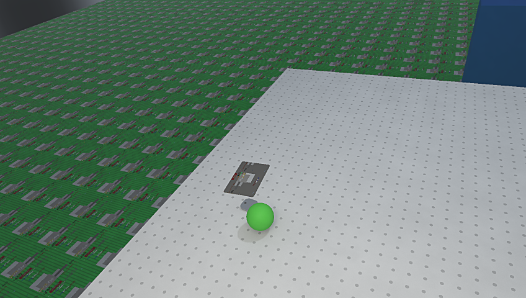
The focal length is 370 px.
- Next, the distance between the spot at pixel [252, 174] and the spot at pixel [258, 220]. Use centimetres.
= 14.2
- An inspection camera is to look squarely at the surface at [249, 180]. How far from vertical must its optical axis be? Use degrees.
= 0
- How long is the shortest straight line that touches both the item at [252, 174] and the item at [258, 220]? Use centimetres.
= 5.0
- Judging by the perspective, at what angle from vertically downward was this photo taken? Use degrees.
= 55
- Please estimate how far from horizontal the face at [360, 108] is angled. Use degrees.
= 0
